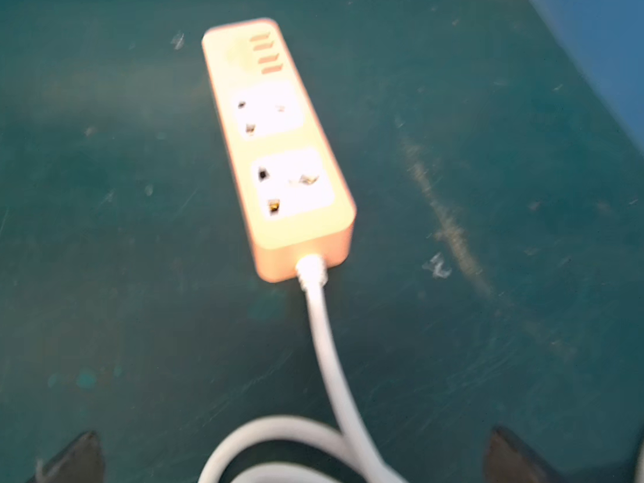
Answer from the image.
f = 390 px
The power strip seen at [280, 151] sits 15 cm from the gripper's fingertips.
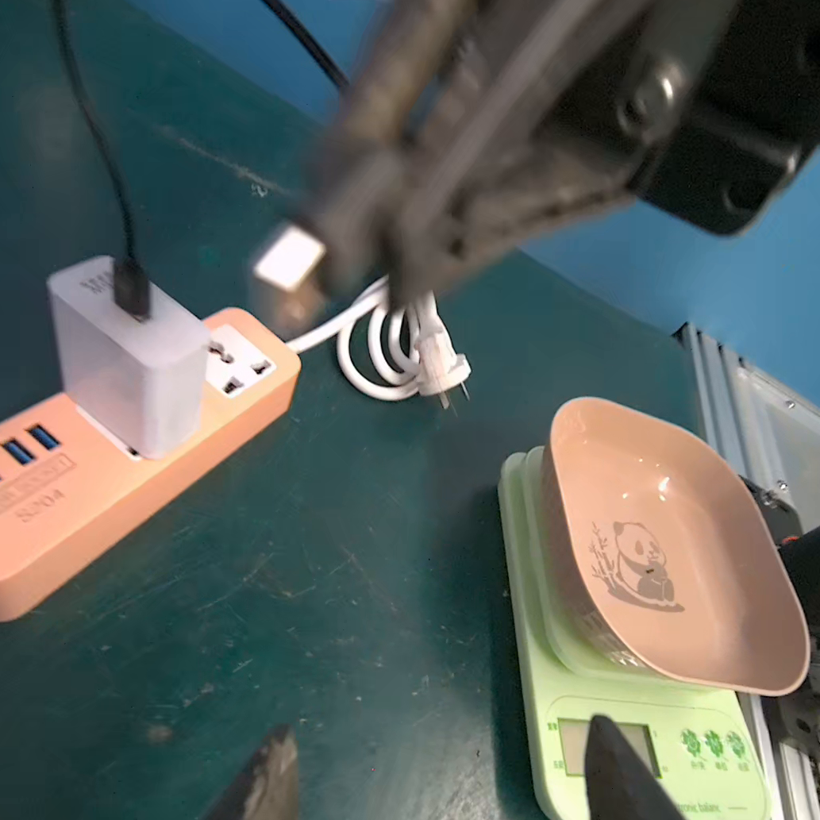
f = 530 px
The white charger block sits 15 cm from the gripper's fingertips.
